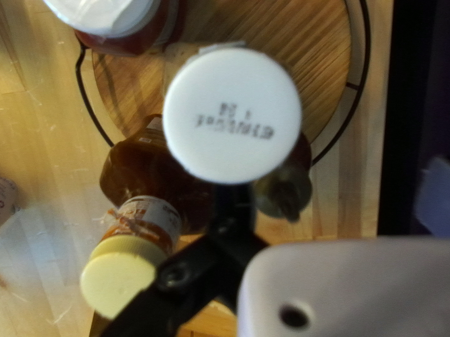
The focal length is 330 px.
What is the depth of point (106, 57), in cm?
29.3
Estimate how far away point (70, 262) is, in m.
0.404
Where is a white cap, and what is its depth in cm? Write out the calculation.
Pixel: (233, 103)
Opposite edges: (163, 115), (301, 115)
Size in pixels = 301 - 163 = 138 px
Actual size ≈ 3.9 cm
Distance from the camera = focal length * actual size / size in pixels = 330 * 3.9 / 138 = 9.3 cm
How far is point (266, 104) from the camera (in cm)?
9.1
